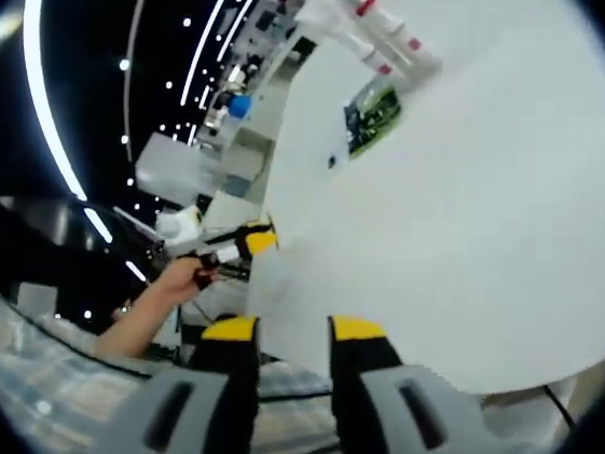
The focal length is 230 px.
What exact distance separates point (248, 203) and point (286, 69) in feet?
6.216

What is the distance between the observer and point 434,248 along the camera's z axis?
7.04 inches

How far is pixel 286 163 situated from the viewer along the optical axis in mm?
601

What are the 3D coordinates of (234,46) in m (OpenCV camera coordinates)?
(-1.485, -4.012, 3.683)

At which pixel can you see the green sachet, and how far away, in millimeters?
(375, 117), 304 millimeters

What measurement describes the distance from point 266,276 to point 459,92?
0.473 meters

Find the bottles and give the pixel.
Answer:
(381, 27)

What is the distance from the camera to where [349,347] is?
0.271 ft

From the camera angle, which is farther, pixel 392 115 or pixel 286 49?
pixel 286 49

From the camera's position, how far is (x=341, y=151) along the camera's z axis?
370mm

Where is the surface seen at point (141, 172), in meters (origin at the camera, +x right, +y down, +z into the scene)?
(-3.148, -1.052, 3.523)

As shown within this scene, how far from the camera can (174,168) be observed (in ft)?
12.421

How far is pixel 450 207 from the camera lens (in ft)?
0.570

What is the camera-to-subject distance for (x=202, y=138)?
446.6 centimetres

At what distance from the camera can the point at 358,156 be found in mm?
321

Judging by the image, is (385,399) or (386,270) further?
(386,270)

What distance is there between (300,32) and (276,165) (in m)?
2.212

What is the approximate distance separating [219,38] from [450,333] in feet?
19.003

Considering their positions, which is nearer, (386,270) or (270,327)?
(386,270)
